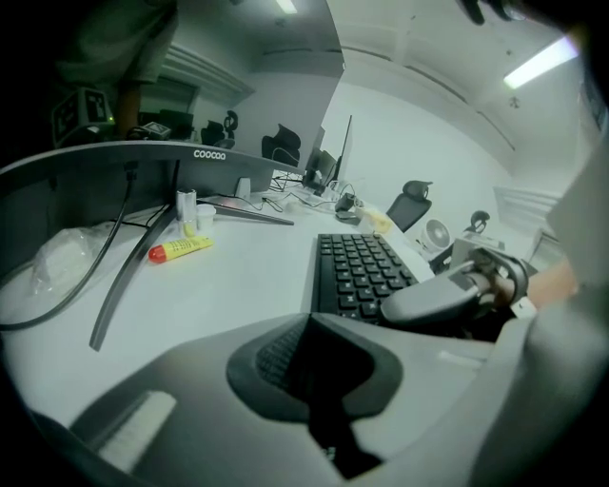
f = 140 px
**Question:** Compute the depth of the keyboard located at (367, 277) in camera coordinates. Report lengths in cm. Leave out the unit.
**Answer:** 16.1

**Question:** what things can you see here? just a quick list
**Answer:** monitor, keyboard, yellow tube with a red end, cables, plastic bag, office chairs, fan

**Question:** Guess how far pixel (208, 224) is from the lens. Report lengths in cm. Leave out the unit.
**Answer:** 19.3

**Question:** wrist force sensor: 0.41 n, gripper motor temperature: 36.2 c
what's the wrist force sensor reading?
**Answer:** the wrist force sensor reads 0.41 n.

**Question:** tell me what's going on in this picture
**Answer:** it's a fisheye view of a white office desk with a curved monitor, a black keyboard and a yellow and red tube, with chairs and a fan in the background.

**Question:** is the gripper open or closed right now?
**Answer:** it's hard to tell from this view whether the gripper is open or closed.

